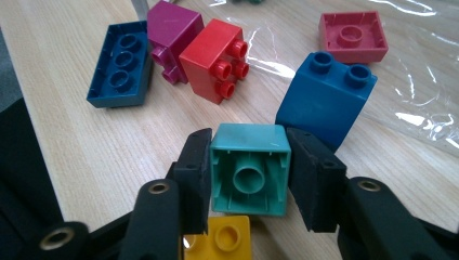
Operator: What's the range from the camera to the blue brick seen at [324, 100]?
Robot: 102 mm
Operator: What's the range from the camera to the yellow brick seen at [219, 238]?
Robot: 87 mm
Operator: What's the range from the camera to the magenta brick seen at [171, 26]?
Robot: 129 mm
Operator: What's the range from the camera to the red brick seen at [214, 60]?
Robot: 114 mm
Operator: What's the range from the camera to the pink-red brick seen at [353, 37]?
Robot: 136 mm
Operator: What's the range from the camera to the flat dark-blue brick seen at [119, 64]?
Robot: 153 mm
